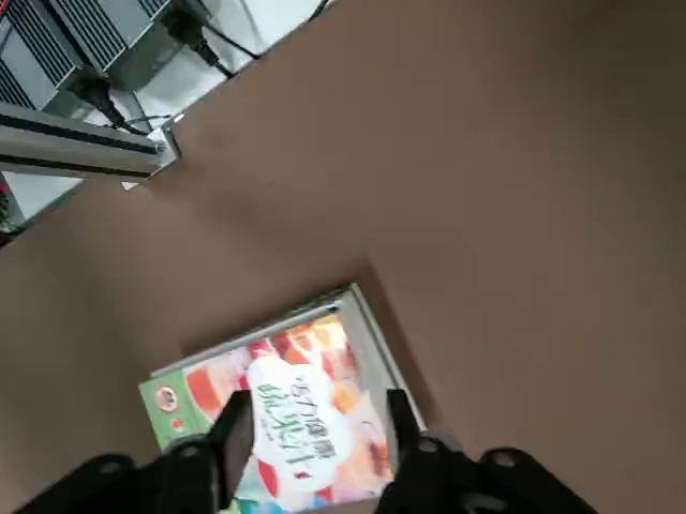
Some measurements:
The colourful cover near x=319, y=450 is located 27.1 centimetres from the end effector's fingertips.
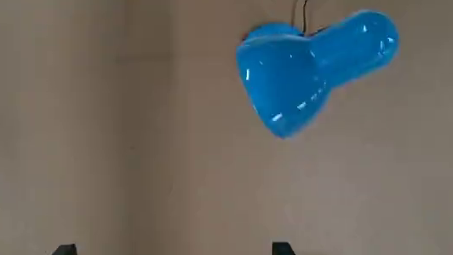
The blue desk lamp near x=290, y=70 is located 20.2 centimetres from the end effector's fingertips.
